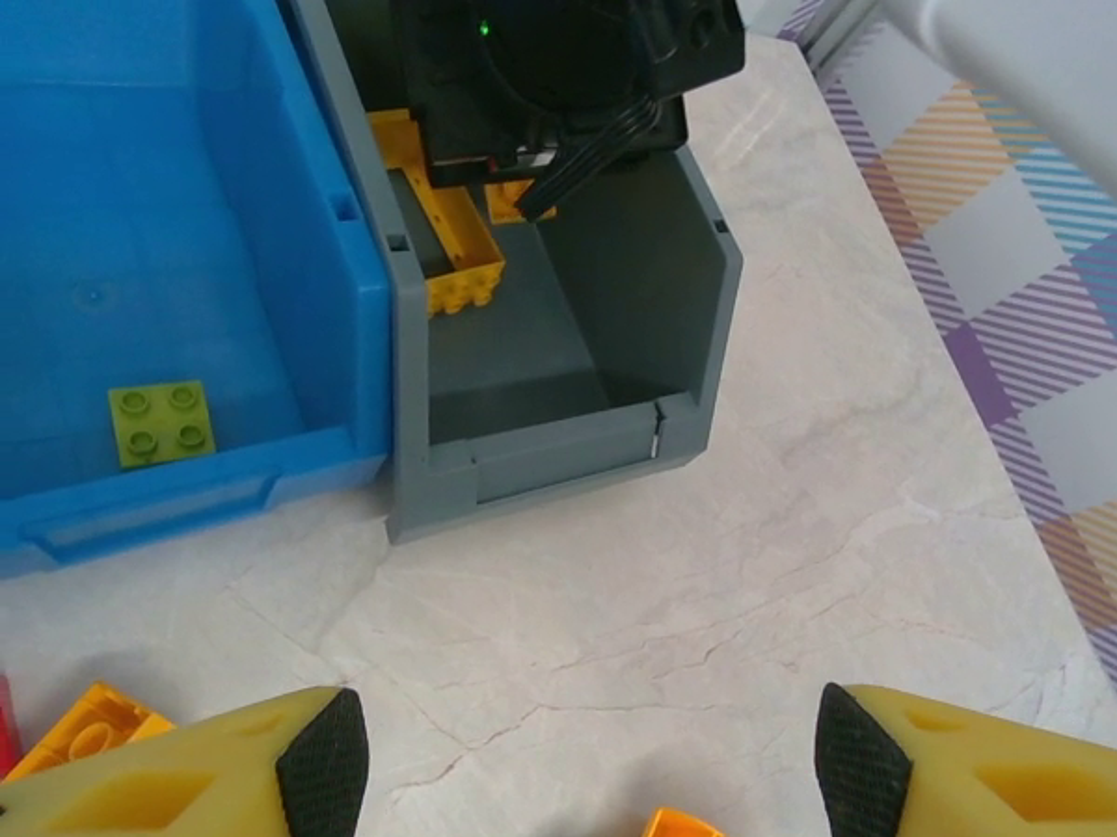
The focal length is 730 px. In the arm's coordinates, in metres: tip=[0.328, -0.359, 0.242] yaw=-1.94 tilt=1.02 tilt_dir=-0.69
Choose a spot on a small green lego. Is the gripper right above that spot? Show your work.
Small green lego: at (159, 419)
Going straight down, the gripper lands at: (314, 796)
Gap right in the picture ~ -0.079 m
Gap up in the picture ~ 0.125 m
Picture right, in the arm's axes = (cos(yaw), sin(yaw)) = (cos(-1.94), sin(-1.94)) = (-0.361, -0.933)
Picture up, in the arm's axes = (-sin(yaw), cos(yaw)) = (0.933, -0.361)
Move = gap right * picture right + gap up * picture up = -0.079 * (-0.361, -0.933) + 0.125 * (0.933, -0.361) = (0.145, 0.029) m
Goal = tip + move = (0.328, -0.359) + (0.145, 0.029) = (0.473, -0.330) m
Distance to move = sqrt(0.145**2 + 0.029**2) = 0.148 m
Lined up (within 0.02 m)? 0.148 >= 0.02, so no
